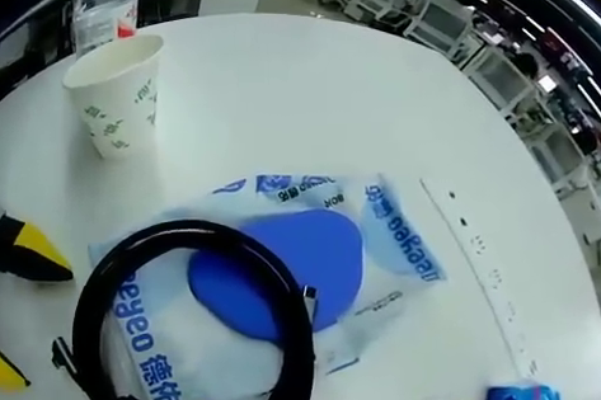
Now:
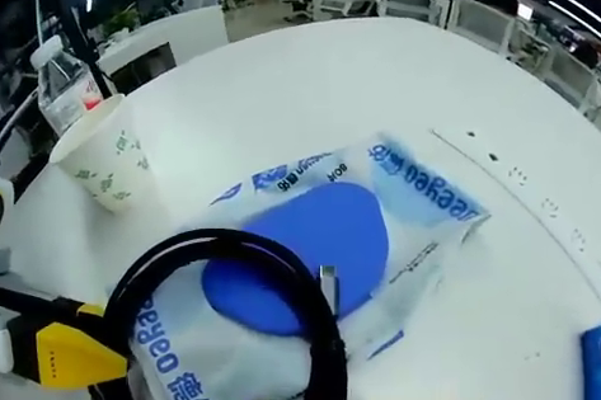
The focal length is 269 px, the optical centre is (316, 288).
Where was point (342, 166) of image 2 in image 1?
[339, 197]
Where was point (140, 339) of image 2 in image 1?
[118, 312]
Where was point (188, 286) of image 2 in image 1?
[174, 271]
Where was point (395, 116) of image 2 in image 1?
[394, 157]
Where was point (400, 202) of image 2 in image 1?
[380, 246]
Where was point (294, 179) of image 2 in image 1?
[294, 193]
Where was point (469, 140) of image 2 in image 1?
[449, 200]
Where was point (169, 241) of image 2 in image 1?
[169, 225]
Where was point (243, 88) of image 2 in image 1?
[266, 72]
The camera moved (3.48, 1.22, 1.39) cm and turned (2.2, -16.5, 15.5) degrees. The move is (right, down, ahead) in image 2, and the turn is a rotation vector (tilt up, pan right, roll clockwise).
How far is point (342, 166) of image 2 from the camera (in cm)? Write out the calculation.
Match in image 1: (339, 197)
Lens distortion: too large to triangulate
Depth by eye ≈ 16.9 cm
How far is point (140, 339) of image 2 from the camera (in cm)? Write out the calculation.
Match in image 1: (118, 312)
Lens distortion: too large to triangulate
Depth by eye ≈ 12.2 cm
